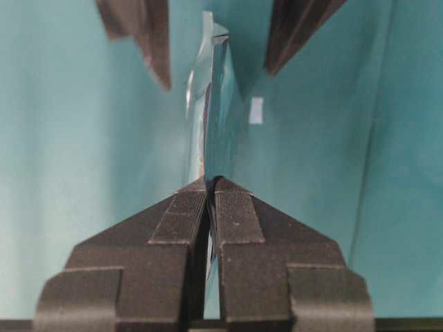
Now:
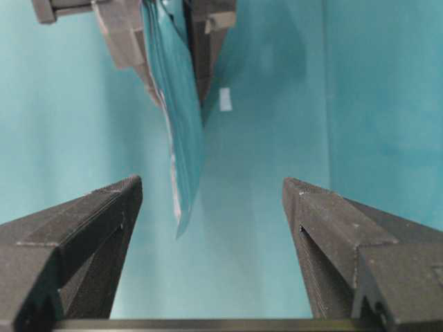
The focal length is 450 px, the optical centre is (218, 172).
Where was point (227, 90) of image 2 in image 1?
[260, 100]
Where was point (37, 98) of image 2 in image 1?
[26, 86]
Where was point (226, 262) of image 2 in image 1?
hidden
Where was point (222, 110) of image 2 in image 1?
[251, 122]
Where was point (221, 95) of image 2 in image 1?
[253, 105]
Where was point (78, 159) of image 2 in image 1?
[73, 162]
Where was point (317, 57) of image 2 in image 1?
[370, 74]
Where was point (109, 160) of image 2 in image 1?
[109, 167]
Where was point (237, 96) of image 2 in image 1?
[270, 109]
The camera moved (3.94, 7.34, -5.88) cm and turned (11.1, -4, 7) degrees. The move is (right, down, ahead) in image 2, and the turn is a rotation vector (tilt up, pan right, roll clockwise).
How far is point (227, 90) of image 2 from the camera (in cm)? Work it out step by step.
Same point in image 1: (260, 100)
Lens distortion: small
Without the rotation = (260, 100) rotated by (-11.1, 4, -7) degrees = (287, 181)
Shift in y = 181 − 90 = 91 px
Pixels from centre = 181 − 172 = 9 px
Depth = (focal length × move down − pixels from centre × move ahead) ÷ shift = (450 × 7.34 − 9 × (-5.88)) ÷ 91 = (3303 − (-52.92)) ÷ 91 = 3355.92 ÷ 91 = 36.9 cm
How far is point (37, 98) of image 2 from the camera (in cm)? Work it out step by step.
Same point in image 1: (26, 86)
Lens distortion: small
Without the rotation = (26, 86) rotated by (-11.1, 4, -7) degrees = (61, 196)
Shift in y = 196 − 98 = 98 px
Pixels from centre = 196 − 172 = 24 px
Depth = (focal length × move down − pixels from centre × move ahead) ÷ shift = (450 × 7.34 − 24 × (-5.88)) ÷ 98 = (3303 − (-141.12)) ÷ 98 = 3444.12 ÷ 98 = 35.1 cm
